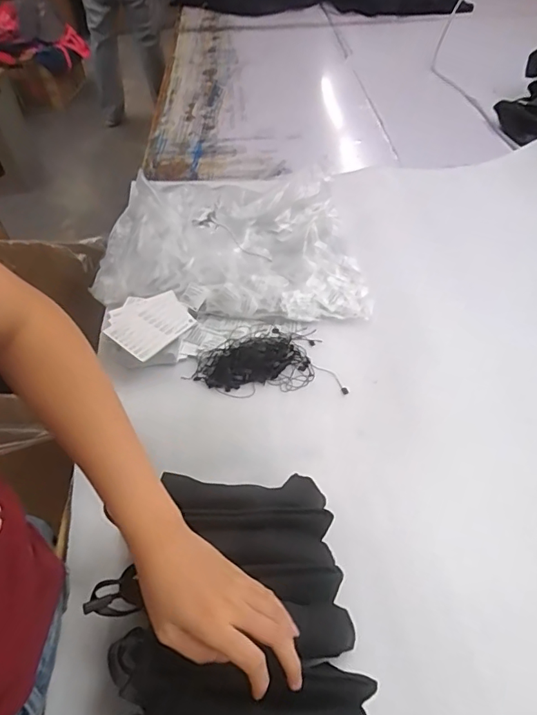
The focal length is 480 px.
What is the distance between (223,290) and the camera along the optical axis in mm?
748

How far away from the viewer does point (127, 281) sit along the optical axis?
31.70 inches

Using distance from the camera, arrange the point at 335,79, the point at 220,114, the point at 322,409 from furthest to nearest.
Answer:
1. the point at 335,79
2. the point at 220,114
3. the point at 322,409

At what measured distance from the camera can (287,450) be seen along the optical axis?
60.2 cm

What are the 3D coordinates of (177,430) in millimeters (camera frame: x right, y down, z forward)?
(-115, 93, 610)

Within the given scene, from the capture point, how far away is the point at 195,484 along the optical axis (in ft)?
1.621

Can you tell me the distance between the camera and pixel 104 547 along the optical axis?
537 mm

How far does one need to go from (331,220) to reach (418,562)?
2.012 feet

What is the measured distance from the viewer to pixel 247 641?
353 millimetres

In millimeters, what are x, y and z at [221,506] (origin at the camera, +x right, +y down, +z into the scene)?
(-46, 147, 471)

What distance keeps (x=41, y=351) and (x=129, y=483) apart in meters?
0.124

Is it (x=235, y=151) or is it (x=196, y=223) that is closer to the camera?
(x=196, y=223)

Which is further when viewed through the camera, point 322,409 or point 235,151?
point 235,151

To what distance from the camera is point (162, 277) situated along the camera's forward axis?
2.537 feet

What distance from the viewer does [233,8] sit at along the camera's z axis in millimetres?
1973

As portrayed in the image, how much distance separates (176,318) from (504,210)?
0.763m

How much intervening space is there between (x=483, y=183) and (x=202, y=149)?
0.659m

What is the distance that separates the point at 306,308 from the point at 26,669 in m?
0.569

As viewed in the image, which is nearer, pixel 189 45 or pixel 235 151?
pixel 235 151

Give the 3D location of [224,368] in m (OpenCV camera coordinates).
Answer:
(-0.064, 0.016, 0.692)

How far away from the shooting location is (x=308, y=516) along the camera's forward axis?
470 mm

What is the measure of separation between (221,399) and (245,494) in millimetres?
194

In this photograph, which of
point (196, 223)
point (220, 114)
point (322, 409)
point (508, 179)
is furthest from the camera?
point (220, 114)
